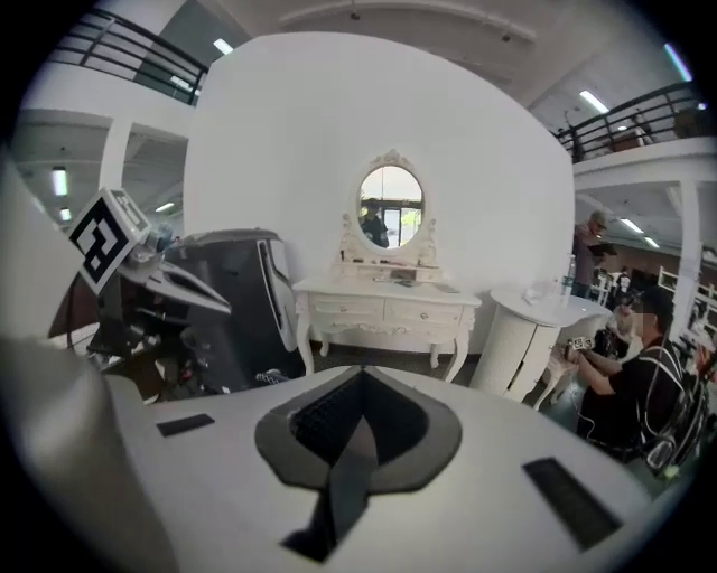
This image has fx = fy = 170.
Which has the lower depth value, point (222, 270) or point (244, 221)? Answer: point (222, 270)
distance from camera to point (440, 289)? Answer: 36.3 inches
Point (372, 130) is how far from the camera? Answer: 35.8 inches
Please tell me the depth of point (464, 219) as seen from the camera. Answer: 39.8 inches
